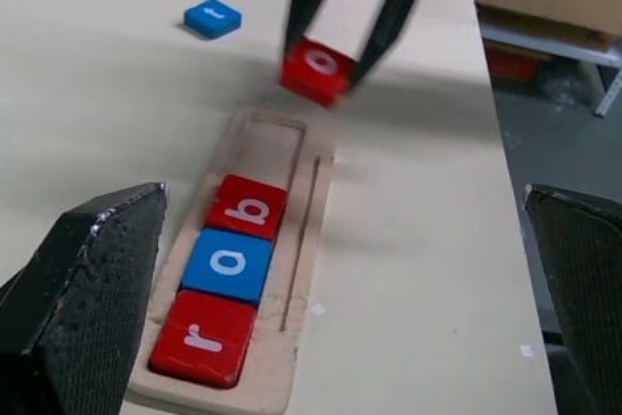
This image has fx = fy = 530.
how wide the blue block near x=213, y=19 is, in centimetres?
Looks like 3.8 cm.

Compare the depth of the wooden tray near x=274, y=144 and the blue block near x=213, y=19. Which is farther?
The blue block, I'd say.

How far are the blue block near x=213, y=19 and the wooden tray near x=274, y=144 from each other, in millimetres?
Roughly 138 mm.

